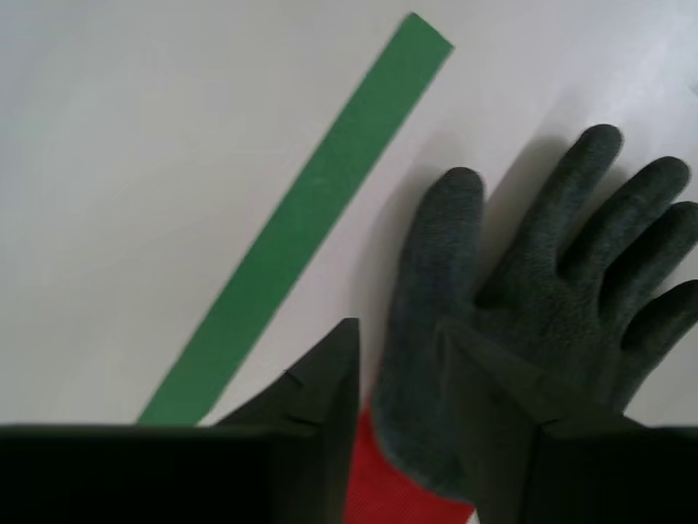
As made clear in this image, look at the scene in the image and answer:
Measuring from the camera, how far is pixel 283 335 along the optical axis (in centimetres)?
19.8

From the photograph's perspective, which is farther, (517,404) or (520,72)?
(520,72)

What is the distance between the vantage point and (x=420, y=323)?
18.3cm

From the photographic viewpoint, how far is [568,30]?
0.195 m

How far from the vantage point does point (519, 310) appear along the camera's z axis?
7.11 inches

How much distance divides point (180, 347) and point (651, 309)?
225 mm

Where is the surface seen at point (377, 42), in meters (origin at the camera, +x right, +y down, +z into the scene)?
(0.012, -0.096, 0.185)

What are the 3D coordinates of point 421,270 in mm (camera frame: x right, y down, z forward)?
(30, 3, 180)

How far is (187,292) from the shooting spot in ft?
0.617

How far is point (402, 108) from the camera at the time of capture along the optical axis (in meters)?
0.190

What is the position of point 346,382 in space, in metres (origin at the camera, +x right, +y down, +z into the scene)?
(-0.001, 0.020, 0.071)

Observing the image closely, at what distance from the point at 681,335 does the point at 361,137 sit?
18.0 cm

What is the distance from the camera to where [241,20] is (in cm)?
17.6

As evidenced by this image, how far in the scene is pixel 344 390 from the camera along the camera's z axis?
6.8 cm

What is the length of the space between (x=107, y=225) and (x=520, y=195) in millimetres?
187

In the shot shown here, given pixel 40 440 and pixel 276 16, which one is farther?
pixel 276 16

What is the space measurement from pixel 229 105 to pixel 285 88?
2.5cm

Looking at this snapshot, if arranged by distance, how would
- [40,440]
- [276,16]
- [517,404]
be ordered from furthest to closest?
[276,16] → [517,404] → [40,440]

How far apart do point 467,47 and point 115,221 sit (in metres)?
0.172

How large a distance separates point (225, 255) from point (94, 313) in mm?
62

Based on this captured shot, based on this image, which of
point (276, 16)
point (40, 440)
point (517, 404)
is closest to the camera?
point (40, 440)

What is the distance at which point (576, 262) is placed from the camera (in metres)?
0.190

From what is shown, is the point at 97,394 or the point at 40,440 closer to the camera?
the point at 40,440
